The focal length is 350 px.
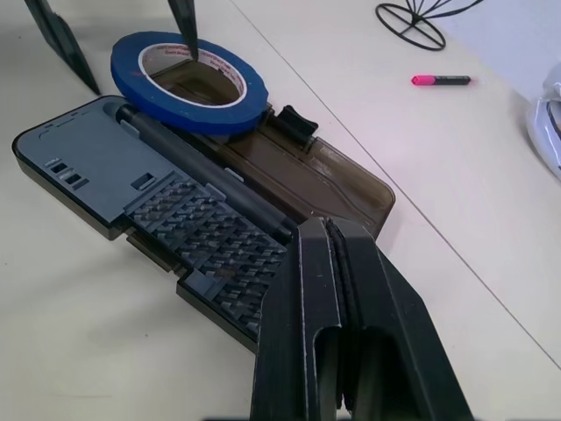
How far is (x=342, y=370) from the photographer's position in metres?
0.062

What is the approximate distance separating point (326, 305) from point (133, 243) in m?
0.153

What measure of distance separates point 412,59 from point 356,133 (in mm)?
245

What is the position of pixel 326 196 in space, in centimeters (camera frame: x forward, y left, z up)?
(25.3, -3.5, 1.1)

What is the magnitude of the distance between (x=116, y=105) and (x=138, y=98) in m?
0.018

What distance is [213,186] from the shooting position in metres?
0.211

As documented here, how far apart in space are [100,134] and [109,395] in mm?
145

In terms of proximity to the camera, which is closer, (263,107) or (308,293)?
(308,293)

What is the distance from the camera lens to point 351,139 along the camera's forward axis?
0.337m

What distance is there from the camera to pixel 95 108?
22.0 cm

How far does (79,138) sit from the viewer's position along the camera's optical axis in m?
0.204

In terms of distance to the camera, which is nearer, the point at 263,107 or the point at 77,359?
the point at 77,359

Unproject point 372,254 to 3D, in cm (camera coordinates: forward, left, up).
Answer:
(7.3, -2.0, -0.9)

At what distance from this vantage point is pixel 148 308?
18.2 centimetres

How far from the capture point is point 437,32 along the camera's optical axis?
1.981 feet

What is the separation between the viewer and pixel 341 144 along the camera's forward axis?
0.326m

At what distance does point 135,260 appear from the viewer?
0.195 meters

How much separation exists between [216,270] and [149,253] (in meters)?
0.038

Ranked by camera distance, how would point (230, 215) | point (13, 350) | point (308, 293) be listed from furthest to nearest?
point (230, 215)
point (13, 350)
point (308, 293)

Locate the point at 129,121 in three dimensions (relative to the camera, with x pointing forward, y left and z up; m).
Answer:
(0.218, 0.095, 0.057)

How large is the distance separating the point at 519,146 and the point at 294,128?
0.352 meters

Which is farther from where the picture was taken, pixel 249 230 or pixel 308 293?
pixel 249 230

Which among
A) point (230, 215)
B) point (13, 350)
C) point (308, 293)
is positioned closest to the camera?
point (308, 293)
